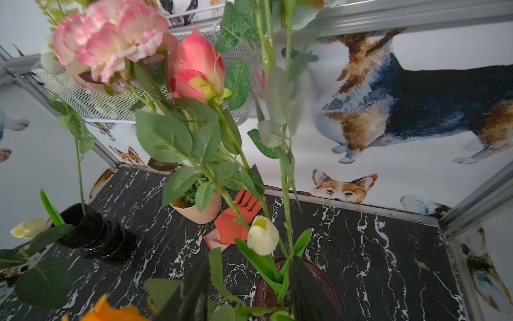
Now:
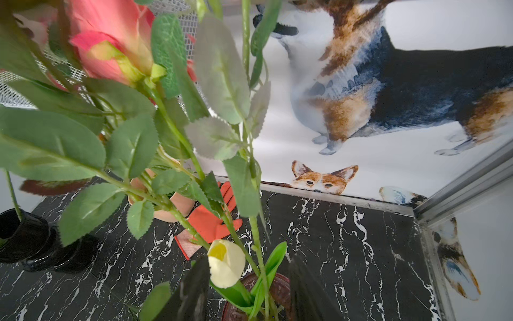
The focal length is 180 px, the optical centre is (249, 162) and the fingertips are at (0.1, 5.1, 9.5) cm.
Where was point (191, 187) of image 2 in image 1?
[242, 174]
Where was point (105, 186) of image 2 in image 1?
[189, 168]
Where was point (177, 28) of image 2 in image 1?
[246, 67]
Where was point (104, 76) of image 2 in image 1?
[188, 97]
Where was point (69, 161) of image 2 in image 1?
[175, 149]
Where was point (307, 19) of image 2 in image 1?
[326, 48]
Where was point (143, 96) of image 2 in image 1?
[211, 110]
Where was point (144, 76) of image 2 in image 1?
[215, 96]
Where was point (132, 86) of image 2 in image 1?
[206, 102]
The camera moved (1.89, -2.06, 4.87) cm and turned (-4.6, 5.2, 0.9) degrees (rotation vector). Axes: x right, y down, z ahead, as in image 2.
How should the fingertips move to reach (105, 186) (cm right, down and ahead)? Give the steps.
Match in image 1: (189, 168)
Lens distortion: small
Without the rotation = (189, 168) rotated by (4.6, -5.2, -0.9) degrees = (170, 155)
Shift in x = 170 − 105 = 65 px
Pixels from centre = 170 − 249 = -79 px
Depth = (focal length × move right − pixels from centre × move ahead) / shift = (180 × 1.89 − (-79) × 4.87) / 65 = (340.2 − (-384.73)) / 65 = 724.93 / 65 = 11.2 cm
Right of the camera = (x − centre x) × depth / focal length = (105 − 249) × 11.2 / 180 = -9.0 cm
Down from the camera = (y − centre y) × depth / focal length = (186 − 162) × 11.2 / 180 = 1.5 cm
From the fingertips = (right, down, depth) − fingertips = (-9.0, 1.5, 11.2) − (0.1, 5.1, 9.5) = (-9.1, -3.6, 1.7) cm
Between the fingers? no
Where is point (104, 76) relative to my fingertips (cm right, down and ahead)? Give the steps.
Match in image 1: (188, 97)
Lens distortion: small
Without the rotation = (188, 97) rotated by (4.6, -5.2, -0.9) degrees = (165, 79)
Shift in x = 165 − 104 = 61 px
Pixels from centre = 165 − 249 = -84 px
Depth = (focal length × move right − pixels from centre × move ahead) / shift = (180 × 1.89 − (-84) × 4.87) / 61 = (340.2 − (-409.08)) / 61 = 749.28 / 61 = 12.3 cm
Right of the camera ≈ -9.9 cm
Down from the camera ≈ -5.5 cm
From the fingertips = (right, down, depth) − fingertips = (-9.9, -5.5, 12.3) − (0.1, 5.1, 9.5) = (-10.0, -10.6, 2.8) cm
Between the fingers? no
